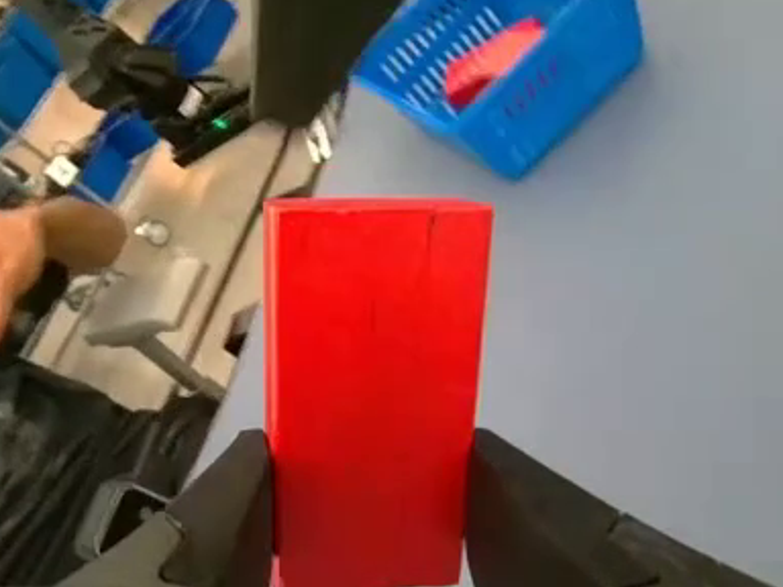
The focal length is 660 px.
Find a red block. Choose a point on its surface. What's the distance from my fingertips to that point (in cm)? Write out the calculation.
Where the fingertips would meet: at (361, 456), depth ≈ 10.9 cm
Red block: at (374, 261), depth ≈ 9.3 cm
Ahead = object depth - fingertip depth = 9.3 - 10.9 = -1.6 cm
Right of the fingertips ≈ 0.0 cm
Down from the fingertips ≈ -3.0 cm
Total distance = √(ahead² + right² + down²) = √((-1.6)² + 0.0² + (-3.0)²) = 3.4 cm
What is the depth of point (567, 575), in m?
0.07
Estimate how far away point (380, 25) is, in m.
0.13
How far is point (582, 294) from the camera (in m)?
0.27
